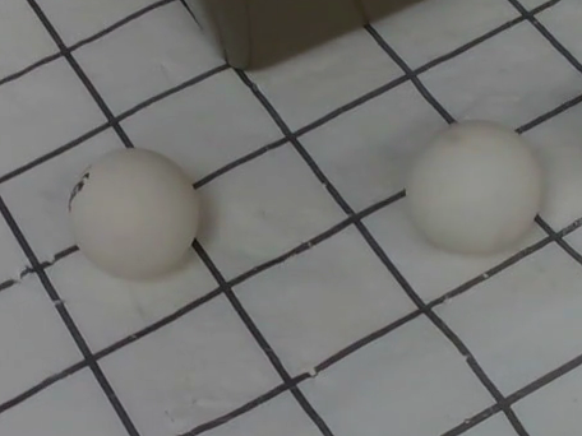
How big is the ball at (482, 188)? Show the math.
True span ≈ 3.9 cm
Edges: (407, 188), (543, 188)
Apparent span = 543 − 407 = 136 px
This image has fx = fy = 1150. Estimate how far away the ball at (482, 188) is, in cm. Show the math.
Distance from the camera = focal length × true span / apparent span = 1150 × 3.9 / 136 = 33.0 cm
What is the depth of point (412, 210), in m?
0.354
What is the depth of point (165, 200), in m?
0.341
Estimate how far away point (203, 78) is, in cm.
40.1
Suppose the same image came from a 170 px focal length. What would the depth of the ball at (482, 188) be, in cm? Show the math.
Distance from the camera = focal length × true span / apparent span = 170 × 3.9 / 136 = 4.9 cm
